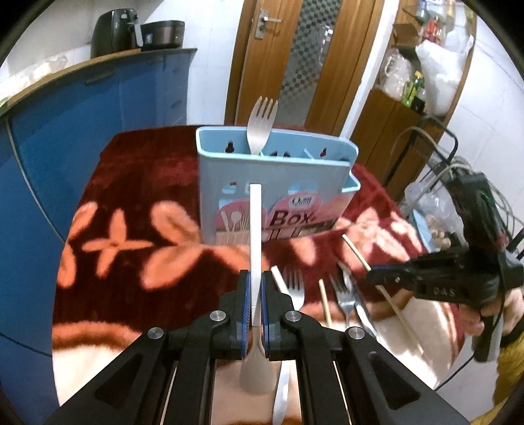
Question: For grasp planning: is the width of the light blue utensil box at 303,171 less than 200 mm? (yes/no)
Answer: yes

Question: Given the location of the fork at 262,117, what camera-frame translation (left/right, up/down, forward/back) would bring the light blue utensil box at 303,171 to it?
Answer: 35 mm to the left, 62 mm up, 14 mm forward

